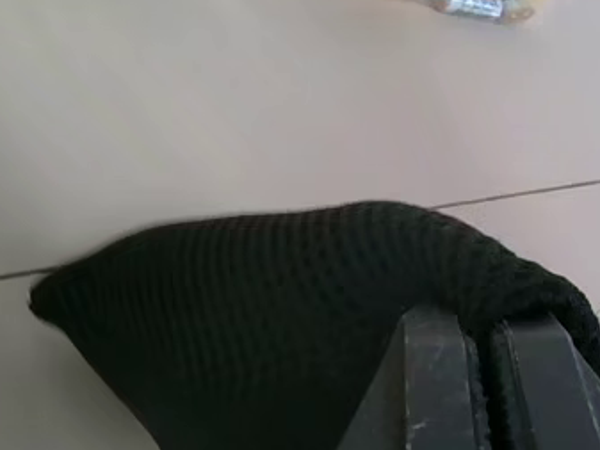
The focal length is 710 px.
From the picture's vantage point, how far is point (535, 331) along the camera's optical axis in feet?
0.252

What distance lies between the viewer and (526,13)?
1.374ft

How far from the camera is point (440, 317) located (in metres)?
0.083

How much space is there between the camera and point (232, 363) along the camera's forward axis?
0.390 feet

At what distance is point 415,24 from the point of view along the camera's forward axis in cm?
36.8

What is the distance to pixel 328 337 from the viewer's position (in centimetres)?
10.5

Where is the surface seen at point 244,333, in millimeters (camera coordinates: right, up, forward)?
(-9, -18, 118)

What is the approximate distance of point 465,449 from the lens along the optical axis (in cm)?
6.1

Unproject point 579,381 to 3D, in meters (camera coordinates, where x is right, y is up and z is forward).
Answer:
(0.028, -0.016, 0.068)

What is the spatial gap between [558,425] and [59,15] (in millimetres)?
241

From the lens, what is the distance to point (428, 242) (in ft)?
0.320

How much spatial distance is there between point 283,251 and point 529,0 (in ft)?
1.162

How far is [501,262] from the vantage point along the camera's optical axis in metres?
0.089

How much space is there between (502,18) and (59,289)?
32.2 centimetres

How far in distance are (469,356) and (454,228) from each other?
27mm

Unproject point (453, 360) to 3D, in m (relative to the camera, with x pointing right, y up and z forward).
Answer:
(0.016, -0.014, 0.072)
